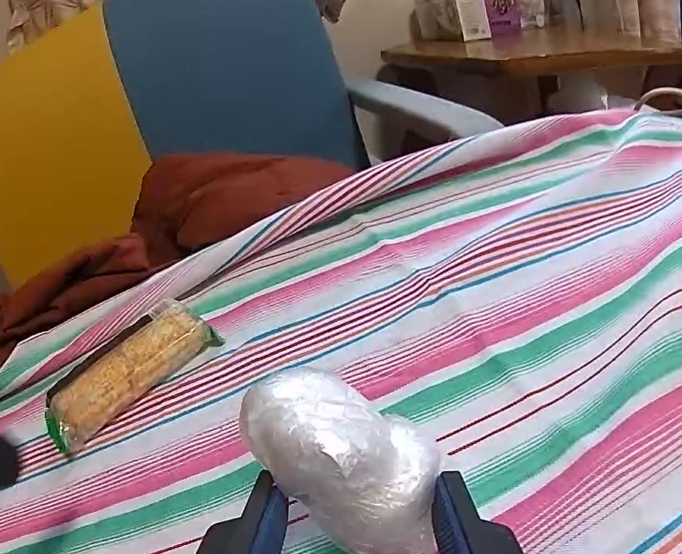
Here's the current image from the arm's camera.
farther from camera (the point at (172, 390) vs the point at (417, 548)) - the point at (172, 390)
sensor-to-point at (356, 73) distance - 1.112 m
depth at the point at (634, 422) - 0.135 m
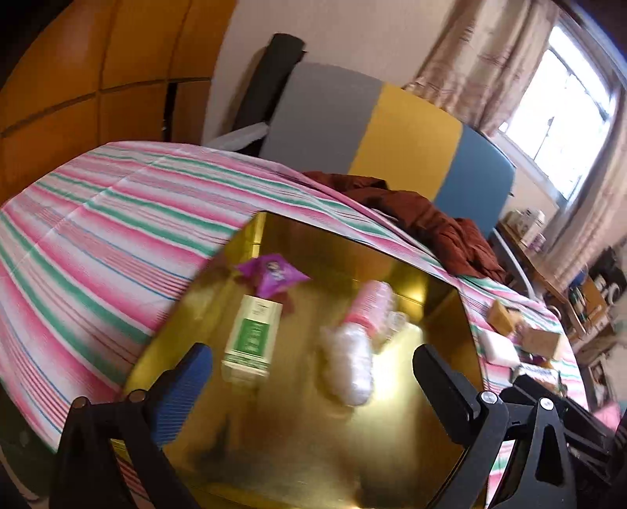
farther from camera (the point at (426, 373) vs the point at (268, 384)) - the point at (268, 384)
sensor-to-point at (432, 187) distance - 0.864 m
depth at the point at (381, 206) - 0.480 m
